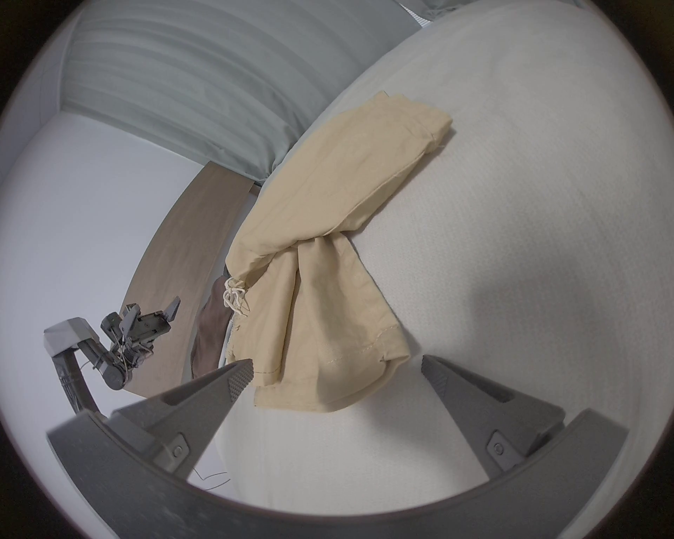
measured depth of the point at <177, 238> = 807 mm
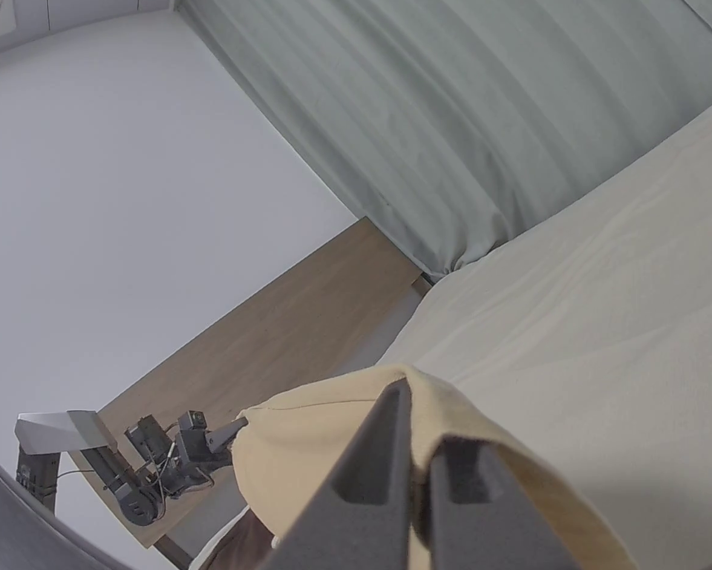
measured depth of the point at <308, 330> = 1204 mm
